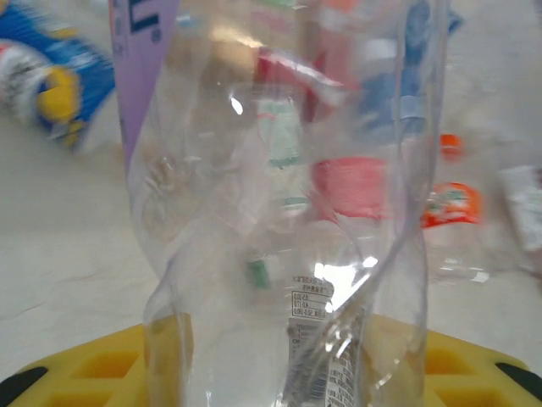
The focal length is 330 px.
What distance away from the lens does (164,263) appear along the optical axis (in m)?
0.222

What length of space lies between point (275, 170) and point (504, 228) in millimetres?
347

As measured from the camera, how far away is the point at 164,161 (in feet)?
0.729

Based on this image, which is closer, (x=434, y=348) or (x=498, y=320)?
(x=434, y=348)

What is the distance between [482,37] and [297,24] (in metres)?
0.394

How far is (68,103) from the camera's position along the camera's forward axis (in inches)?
6.69

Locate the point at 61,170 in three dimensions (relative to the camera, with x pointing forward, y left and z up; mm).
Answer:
(209, 130, 22)

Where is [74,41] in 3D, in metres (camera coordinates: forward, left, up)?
(0.179, 0.104, 0.088)

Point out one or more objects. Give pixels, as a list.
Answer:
- clear purple-labelled bottle (279, 237)

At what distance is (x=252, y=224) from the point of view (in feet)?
0.782

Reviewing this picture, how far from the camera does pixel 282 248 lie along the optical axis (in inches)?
9.07

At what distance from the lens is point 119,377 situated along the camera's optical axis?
0.199ft

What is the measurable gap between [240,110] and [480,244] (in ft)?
1.070

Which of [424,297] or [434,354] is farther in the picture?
[424,297]

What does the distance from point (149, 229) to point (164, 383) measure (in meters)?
0.165

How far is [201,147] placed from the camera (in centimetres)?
22.9

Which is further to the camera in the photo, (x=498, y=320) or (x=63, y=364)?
(x=498, y=320)

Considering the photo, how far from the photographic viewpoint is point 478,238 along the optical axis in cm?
38.1
